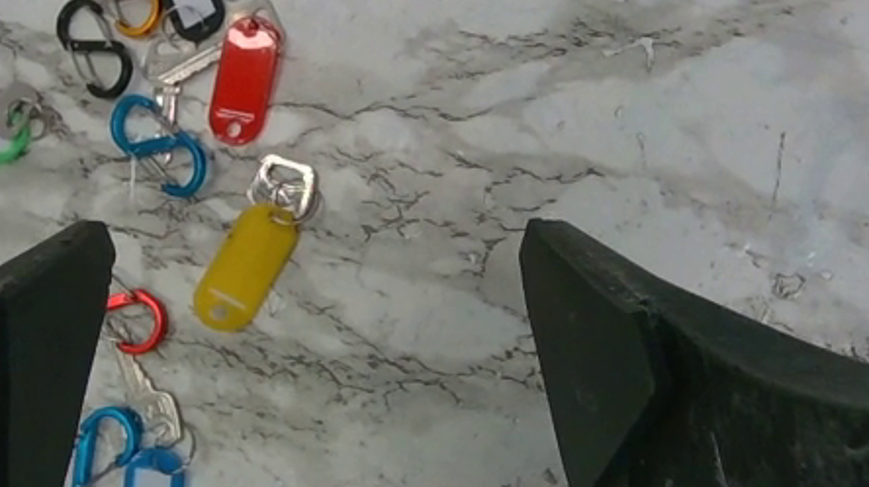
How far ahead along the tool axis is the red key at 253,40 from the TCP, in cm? 13.2 centimetres.
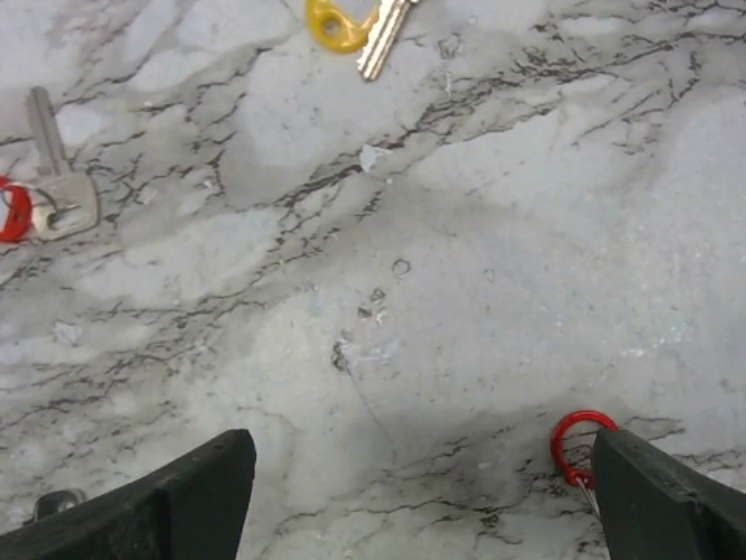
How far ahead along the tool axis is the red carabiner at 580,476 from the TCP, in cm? 1.4 centimetres.
